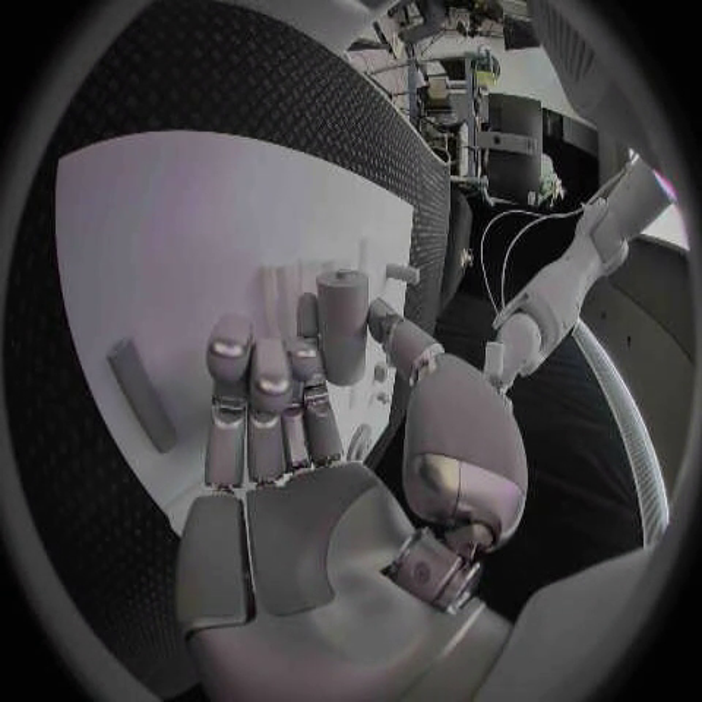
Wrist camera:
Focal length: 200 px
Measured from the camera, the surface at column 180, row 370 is 0.085 m away.
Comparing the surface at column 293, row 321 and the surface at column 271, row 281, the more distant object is the surface at column 293, row 321.
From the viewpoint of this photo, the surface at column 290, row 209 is 0.116 m away.
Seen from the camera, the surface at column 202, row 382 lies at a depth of 0.097 m.
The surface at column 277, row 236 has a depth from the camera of 0.115 m.
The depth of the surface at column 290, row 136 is 0.099 m.
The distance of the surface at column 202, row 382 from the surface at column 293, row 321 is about 0.072 m.
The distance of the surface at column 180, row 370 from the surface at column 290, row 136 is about 0.135 m.
